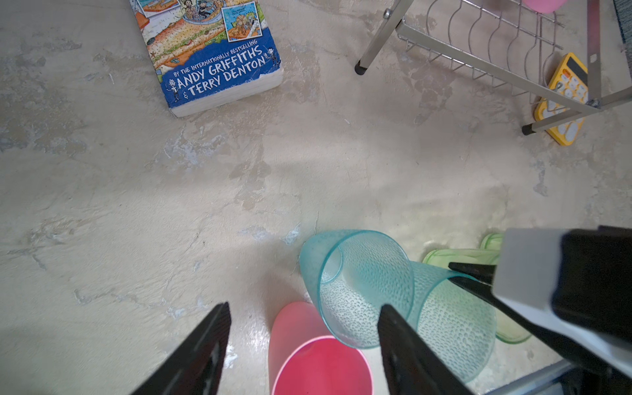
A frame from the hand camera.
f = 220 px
If this image were displayed normally, would the book show up on the right or left half? Left.
Turn this photo upside down. Is the book then to the right or left of the gripper? Right.
If a horizontal line swept down the image from its top edge, which would it touch first, the book or the pink cup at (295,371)? The book.
